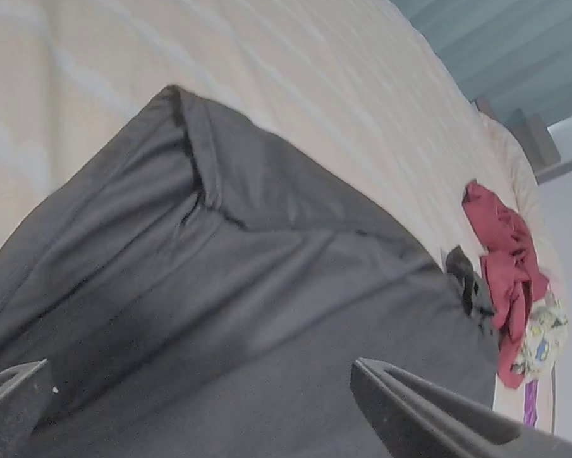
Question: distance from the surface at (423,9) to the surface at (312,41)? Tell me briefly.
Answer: It's about 1271 millimeters.

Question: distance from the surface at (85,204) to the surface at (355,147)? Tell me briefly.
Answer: It's about 296 millimeters.

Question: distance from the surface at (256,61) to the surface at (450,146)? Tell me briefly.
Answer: It's about 570 millimeters.

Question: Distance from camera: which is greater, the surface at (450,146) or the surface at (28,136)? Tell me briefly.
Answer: The surface at (450,146).

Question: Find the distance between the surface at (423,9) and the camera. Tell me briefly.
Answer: It's about 1265 millimeters away.

